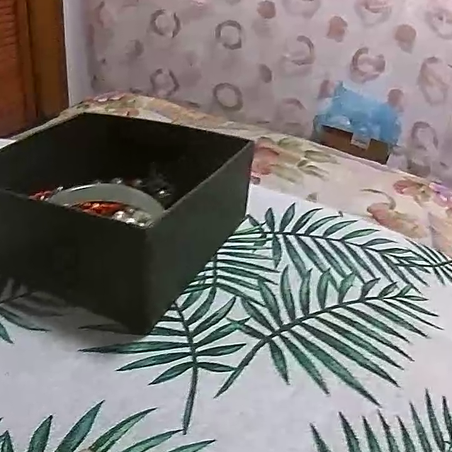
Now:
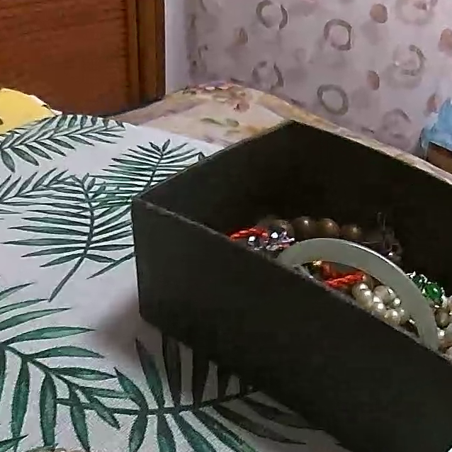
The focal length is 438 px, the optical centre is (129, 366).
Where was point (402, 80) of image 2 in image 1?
[293, 70]
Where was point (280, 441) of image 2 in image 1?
[49, 315]
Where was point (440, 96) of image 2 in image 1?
[332, 81]
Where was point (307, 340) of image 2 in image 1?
[41, 238]
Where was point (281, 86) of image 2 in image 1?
[177, 90]
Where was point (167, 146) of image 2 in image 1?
hidden
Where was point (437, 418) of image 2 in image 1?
[125, 263]
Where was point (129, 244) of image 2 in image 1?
out of view
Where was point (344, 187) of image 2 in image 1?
[124, 152]
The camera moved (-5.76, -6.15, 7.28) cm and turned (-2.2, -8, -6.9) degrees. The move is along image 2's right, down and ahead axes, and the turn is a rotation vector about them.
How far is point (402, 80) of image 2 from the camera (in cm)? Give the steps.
Same point in image 1: (293, 70)
Lens distortion: too large to triangulate
Depth ≈ 126.5 cm
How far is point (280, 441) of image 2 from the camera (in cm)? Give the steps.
Same point in image 1: (49, 315)
Lens distortion: too large to triangulate
Depth ≈ 14.1 cm
